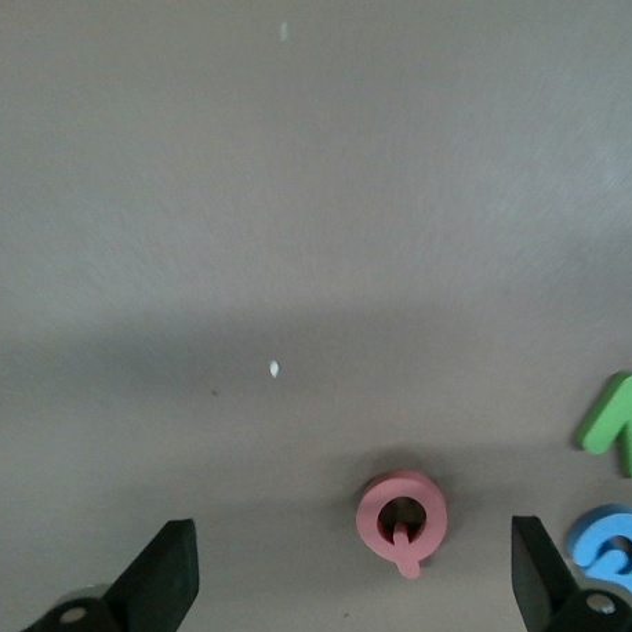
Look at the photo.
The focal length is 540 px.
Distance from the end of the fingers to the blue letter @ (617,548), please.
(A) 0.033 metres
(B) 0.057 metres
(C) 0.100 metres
C

